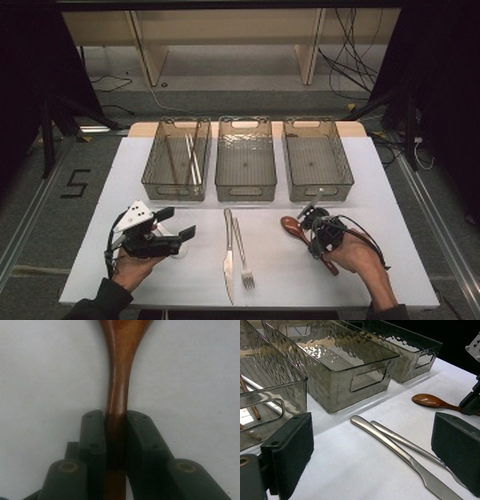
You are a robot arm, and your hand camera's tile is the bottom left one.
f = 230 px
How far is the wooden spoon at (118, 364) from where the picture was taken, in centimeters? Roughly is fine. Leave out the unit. 9
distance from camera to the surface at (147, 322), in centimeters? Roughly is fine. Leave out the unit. 9
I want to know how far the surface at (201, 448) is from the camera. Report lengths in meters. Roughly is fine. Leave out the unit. 0.12
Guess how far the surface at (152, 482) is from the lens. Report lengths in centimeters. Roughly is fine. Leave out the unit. 7
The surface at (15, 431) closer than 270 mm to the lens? Yep
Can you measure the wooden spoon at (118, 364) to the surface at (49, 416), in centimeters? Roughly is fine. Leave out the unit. 4
